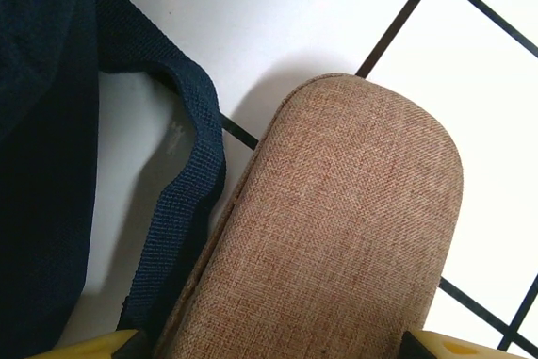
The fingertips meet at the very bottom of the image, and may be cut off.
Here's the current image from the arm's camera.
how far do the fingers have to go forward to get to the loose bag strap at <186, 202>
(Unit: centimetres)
2.8 cm.
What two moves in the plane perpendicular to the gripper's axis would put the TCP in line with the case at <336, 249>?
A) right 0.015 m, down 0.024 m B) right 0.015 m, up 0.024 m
B)
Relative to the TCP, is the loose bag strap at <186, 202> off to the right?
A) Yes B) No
B)
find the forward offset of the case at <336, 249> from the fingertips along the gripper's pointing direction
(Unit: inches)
0.4 in.
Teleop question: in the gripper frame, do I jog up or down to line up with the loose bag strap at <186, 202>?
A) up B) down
A)
